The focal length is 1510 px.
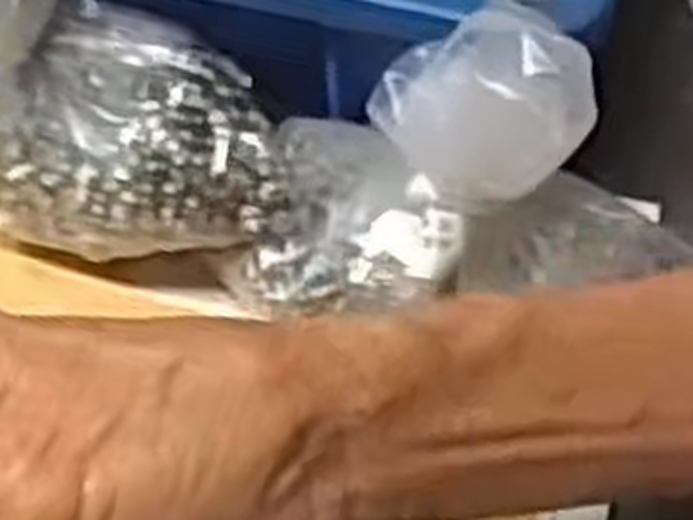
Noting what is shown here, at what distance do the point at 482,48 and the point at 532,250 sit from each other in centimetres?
6.0

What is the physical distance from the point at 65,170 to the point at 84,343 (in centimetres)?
13.9

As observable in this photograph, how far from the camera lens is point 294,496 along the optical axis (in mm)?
270

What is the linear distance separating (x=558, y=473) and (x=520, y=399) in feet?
0.072

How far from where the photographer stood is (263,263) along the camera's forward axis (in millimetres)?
398

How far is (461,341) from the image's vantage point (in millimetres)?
286

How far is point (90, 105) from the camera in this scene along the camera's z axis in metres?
0.389

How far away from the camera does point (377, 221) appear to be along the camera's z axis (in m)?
0.382

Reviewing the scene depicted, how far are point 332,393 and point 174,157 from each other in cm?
13.0

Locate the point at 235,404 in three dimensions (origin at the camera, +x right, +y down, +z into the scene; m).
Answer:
(-0.019, 0.024, 0.260)

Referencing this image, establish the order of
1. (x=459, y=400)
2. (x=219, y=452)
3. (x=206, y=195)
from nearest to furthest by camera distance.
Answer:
(x=219, y=452), (x=459, y=400), (x=206, y=195)

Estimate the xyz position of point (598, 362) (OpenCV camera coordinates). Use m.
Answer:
(0.050, 0.021, 0.300)

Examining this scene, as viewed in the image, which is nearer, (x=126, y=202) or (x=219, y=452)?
(x=219, y=452)

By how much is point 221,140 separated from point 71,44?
0.047 m

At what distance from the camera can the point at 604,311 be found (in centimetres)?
30.0

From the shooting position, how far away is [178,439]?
0.255 m

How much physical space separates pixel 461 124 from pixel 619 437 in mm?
73

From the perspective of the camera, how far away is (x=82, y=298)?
42.3cm

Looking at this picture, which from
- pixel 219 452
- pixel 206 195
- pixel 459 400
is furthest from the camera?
pixel 206 195

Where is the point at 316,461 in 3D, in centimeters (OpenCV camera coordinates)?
(-0.5, 3.6, 27.1)

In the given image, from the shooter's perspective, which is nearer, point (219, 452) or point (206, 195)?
point (219, 452)

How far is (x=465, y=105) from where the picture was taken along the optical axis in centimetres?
31.5
